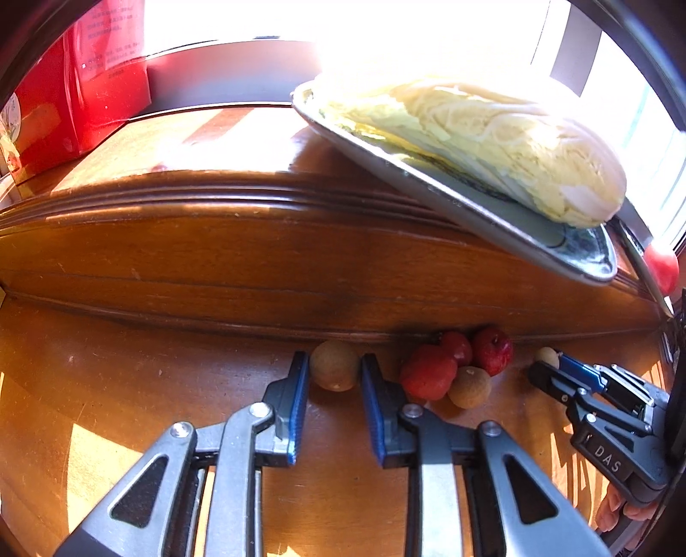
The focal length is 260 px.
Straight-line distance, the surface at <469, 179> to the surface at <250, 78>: 17 cm.
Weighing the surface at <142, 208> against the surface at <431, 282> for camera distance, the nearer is the surface at <142, 208>.
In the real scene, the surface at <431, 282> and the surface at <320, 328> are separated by 7 cm, point to point.
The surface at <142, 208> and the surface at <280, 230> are 6 cm apart.
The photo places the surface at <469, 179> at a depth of 9 cm.
